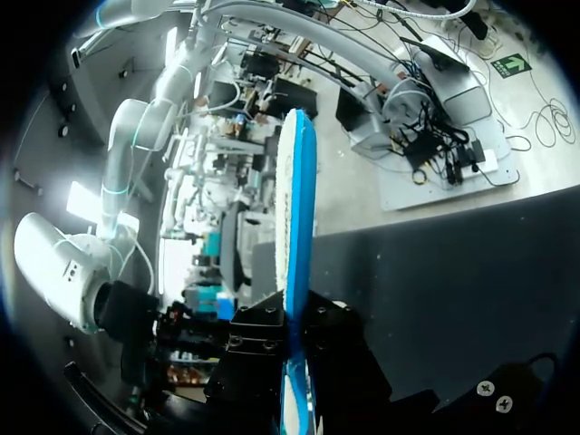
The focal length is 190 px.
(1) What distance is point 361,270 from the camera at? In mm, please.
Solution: About 275mm from the camera.
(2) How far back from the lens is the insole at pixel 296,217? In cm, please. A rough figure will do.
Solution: Its depth is about 8cm.
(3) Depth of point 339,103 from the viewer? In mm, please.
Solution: Point 339,103 sits about 787mm away.
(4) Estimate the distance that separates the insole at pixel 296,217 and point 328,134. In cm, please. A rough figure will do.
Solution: Close to 189cm.
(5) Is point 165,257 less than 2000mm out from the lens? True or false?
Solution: False.
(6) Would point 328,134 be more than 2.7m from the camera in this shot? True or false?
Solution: False.
